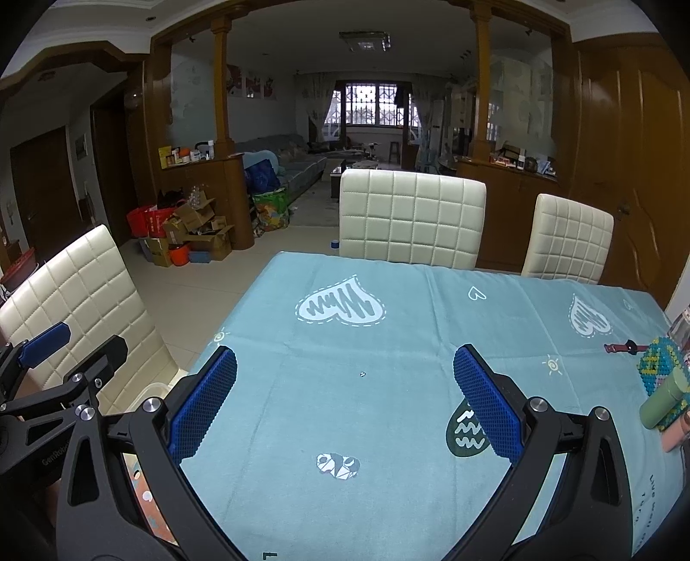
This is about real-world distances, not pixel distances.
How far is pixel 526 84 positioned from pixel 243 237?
9.568 feet

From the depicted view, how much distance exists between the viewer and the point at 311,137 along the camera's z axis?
17.109 feet

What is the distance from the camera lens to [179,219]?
1.960 metres

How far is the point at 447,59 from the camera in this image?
310.7cm

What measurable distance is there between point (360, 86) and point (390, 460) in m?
6.061

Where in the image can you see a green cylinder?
(662, 403)

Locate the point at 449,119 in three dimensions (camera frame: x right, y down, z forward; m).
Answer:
(1.950, -2.935, 4.049)

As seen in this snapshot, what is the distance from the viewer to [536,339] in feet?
1.327

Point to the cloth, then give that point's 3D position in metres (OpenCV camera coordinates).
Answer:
(387,345), at (0.071, 0.111, 0.419)

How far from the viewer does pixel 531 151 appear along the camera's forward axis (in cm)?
165.3

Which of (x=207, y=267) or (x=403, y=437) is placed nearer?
(x=403, y=437)

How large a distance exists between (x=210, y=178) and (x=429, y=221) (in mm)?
2021

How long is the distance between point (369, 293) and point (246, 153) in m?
2.557

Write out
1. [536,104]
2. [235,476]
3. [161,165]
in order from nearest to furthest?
[235,476]
[536,104]
[161,165]

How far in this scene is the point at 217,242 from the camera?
2084mm

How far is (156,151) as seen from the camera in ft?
6.045

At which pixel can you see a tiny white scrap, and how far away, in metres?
(363,373), 0.373 metres

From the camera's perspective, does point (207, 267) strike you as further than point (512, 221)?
Yes

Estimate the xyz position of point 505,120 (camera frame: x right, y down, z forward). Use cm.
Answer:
(138.2, -134.8, 168.1)

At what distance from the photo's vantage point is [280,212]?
260.8 centimetres
